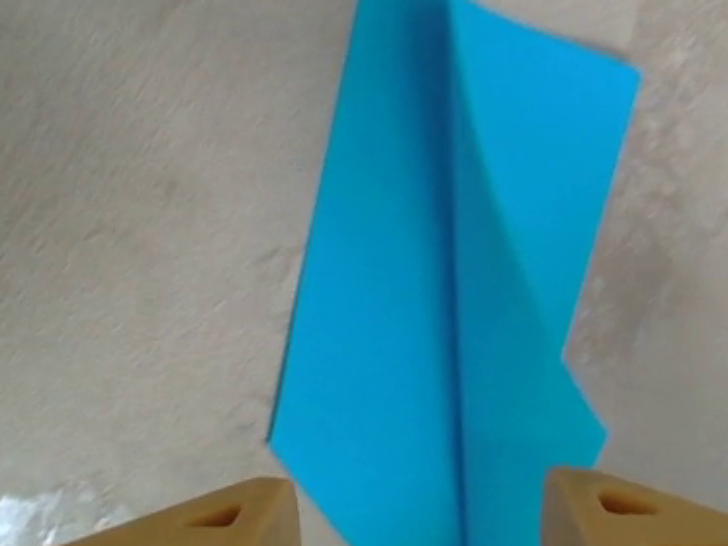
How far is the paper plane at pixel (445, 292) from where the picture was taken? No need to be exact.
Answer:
18 cm
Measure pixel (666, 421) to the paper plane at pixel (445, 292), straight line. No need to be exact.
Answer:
15 cm
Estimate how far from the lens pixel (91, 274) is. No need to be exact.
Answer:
13 cm
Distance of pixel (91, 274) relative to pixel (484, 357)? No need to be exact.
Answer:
10 cm
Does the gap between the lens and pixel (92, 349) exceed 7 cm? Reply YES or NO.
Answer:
YES
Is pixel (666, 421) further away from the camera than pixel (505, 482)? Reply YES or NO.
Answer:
YES
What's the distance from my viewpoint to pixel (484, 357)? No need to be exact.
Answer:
20 cm
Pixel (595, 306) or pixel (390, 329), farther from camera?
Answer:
pixel (595, 306)
